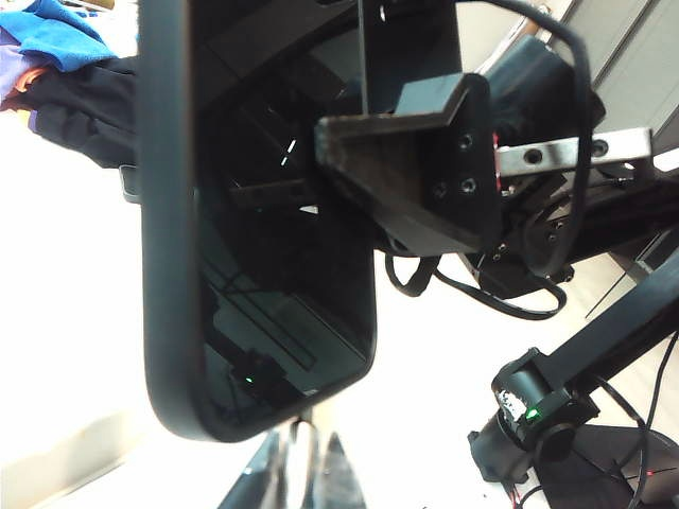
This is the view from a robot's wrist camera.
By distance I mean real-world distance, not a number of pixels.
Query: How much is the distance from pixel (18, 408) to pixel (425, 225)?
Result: 0.364m.
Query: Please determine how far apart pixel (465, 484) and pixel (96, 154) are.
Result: 0.637m.
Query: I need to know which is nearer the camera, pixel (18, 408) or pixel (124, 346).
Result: Pixel (18, 408).
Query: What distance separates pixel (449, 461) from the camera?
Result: 0.523m.
